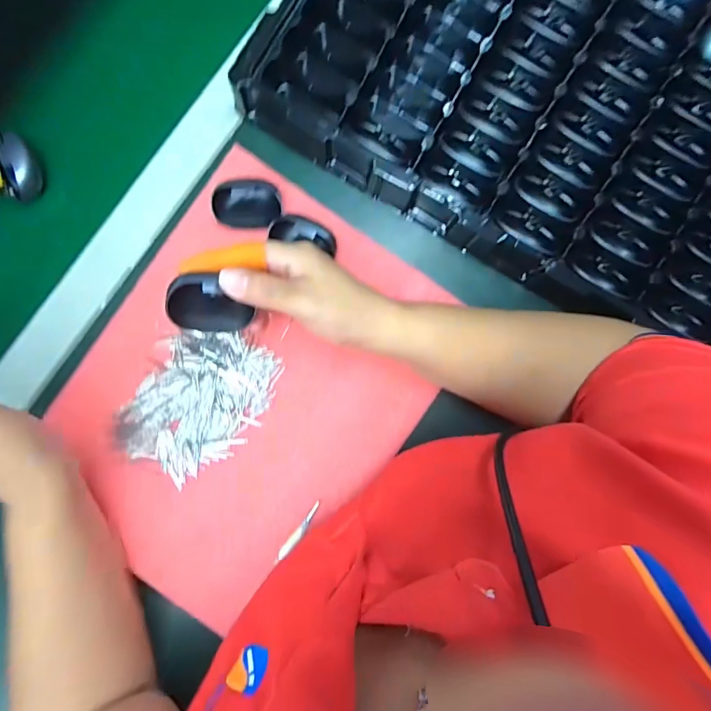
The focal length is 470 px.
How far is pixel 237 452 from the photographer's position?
398 mm

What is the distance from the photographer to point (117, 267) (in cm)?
41.5

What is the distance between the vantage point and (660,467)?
0.188 meters

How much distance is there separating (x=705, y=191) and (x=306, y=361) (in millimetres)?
358

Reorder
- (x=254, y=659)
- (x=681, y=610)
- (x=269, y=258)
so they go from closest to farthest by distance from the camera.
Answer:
1. (x=681, y=610)
2. (x=254, y=659)
3. (x=269, y=258)

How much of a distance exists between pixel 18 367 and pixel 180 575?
226 mm

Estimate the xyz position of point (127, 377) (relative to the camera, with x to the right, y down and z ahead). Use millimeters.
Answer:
(-195, 19, 402)

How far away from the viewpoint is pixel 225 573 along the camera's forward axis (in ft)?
1.235

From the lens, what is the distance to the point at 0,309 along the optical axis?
49.1 centimetres

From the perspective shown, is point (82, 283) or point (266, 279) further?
point (82, 283)

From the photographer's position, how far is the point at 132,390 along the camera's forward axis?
40.3cm

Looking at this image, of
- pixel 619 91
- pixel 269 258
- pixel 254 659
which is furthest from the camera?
pixel 619 91

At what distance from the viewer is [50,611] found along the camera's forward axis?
0.333 metres

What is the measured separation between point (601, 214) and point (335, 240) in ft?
0.724

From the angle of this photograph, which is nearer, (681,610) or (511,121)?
(681,610)

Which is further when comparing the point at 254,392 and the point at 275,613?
the point at 254,392

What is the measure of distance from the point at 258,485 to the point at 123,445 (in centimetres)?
11.9

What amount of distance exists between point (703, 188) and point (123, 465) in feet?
1.750

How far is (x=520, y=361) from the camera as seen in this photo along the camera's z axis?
1.116ft

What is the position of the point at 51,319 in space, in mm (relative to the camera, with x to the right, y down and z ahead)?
(-264, -31, 410)

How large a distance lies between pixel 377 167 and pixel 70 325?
29.7 cm

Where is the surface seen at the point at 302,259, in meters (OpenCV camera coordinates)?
(-0.036, -0.065, 0.321)

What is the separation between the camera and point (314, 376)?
1.326ft
